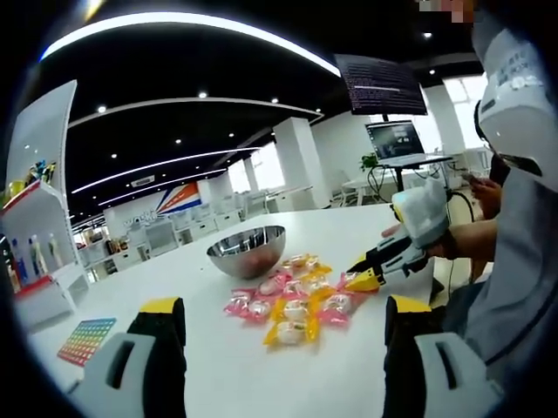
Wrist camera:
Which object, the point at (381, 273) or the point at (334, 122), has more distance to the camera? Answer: Of the two, the point at (381, 273) and the point at (334, 122), the farther is the point at (334, 122).
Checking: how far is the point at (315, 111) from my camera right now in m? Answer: In this image, the depth of the point at (315, 111) is roughly 4.35m.
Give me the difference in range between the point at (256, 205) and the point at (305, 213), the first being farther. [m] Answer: Seen from the camera, the point at (256, 205) lies further off than the point at (305, 213) by about 2.02m.
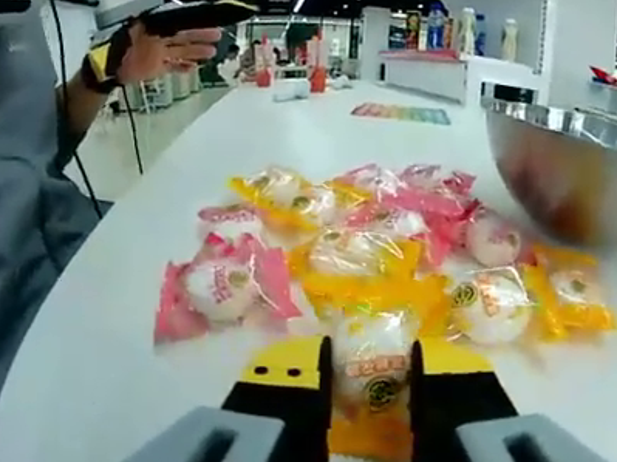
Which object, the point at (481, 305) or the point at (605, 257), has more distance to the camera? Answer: Of the two, the point at (481, 305) and the point at (605, 257), the farther is the point at (605, 257).
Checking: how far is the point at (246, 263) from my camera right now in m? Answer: In this image, the depth of the point at (246, 263) is roughly 0.16m.
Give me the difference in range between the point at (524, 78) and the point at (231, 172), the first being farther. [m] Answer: Seen from the camera, the point at (524, 78) lies further off than the point at (231, 172) by about 0.49m.
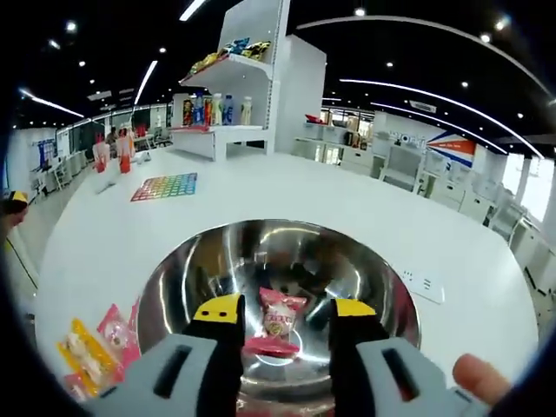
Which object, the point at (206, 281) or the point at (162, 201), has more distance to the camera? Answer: Of the two, the point at (206, 281) and the point at (162, 201), the farther is the point at (162, 201).
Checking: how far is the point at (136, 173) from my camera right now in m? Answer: In this image, the depth of the point at (136, 173) is roughly 0.61m.
